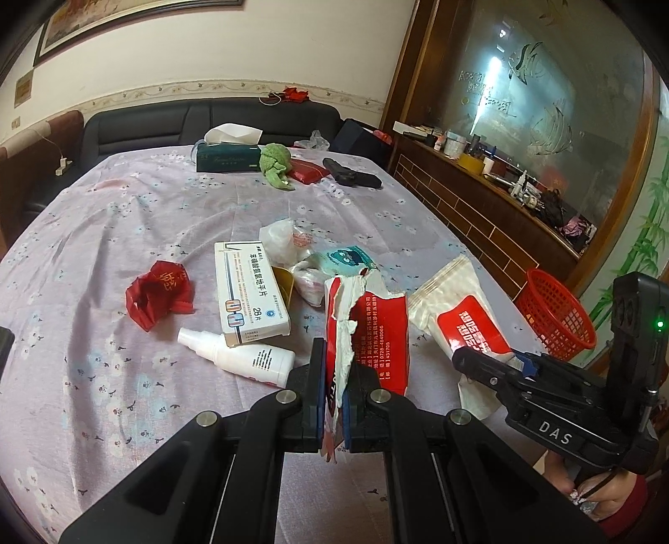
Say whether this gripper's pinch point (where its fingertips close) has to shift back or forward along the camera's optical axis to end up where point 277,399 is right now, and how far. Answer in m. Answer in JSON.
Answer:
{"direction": "back", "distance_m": 0.059}

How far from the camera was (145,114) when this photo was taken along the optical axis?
3.334 feet

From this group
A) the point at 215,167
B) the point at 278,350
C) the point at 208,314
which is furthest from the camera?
the point at 215,167

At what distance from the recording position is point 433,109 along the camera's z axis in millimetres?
1190

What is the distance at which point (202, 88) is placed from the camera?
3.929ft

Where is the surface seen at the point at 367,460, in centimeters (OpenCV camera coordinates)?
(2.5, 13.5, 15.5)

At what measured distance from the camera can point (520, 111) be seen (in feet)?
2.20

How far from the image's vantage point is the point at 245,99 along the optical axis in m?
1.25

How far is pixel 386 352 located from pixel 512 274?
81.9 centimetres

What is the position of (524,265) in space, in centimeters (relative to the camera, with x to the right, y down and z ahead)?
(61.9, -4.1, 66.2)

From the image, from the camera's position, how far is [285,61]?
1.24 meters

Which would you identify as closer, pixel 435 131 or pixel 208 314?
pixel 208 314

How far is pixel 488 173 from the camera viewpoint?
0.81 m

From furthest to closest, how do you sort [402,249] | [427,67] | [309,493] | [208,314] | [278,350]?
[427,67], [402,249], [208,314], [278,350], [309,493]

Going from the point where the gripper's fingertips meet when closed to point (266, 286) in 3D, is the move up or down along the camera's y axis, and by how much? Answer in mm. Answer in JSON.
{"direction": "up", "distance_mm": 28}

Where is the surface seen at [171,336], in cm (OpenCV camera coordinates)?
(-14.6, 5.2, 19.4)

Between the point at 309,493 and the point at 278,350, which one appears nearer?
the point at 309,493

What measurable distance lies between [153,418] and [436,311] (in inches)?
9.33

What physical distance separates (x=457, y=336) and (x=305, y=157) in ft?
2.17

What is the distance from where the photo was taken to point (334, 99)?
1.51 metres

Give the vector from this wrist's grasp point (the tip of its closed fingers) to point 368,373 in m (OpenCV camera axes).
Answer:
(0.013, 0.000, -0.042)

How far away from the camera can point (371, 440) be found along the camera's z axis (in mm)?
61

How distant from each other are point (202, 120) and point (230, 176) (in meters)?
1.16

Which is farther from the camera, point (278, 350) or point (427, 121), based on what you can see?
point (427, 121)

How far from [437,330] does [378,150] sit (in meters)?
1.42

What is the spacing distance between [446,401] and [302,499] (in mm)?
156

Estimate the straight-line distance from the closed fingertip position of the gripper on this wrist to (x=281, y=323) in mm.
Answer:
66
